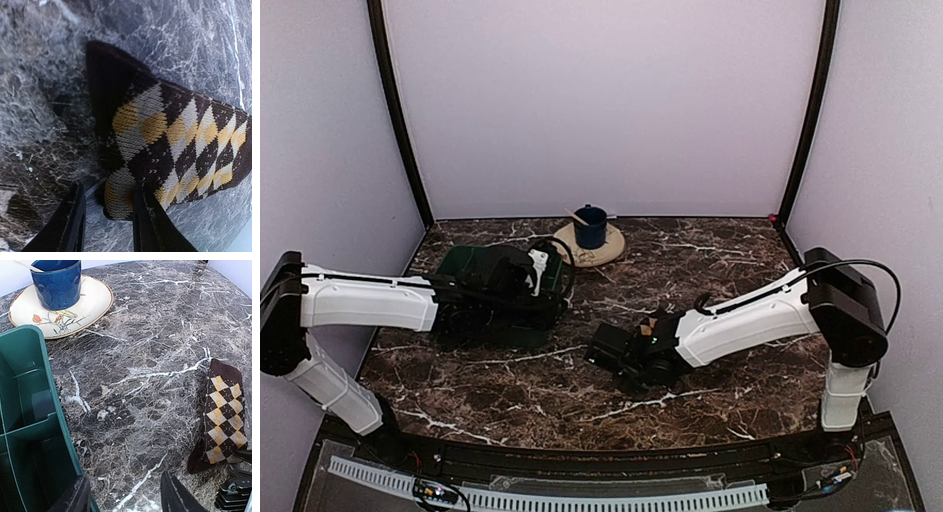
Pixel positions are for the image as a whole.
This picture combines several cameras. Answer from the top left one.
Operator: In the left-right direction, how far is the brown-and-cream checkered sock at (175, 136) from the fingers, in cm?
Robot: 3.3 cm to the right
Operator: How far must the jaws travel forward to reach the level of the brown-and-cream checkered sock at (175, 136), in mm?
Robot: 19 mm
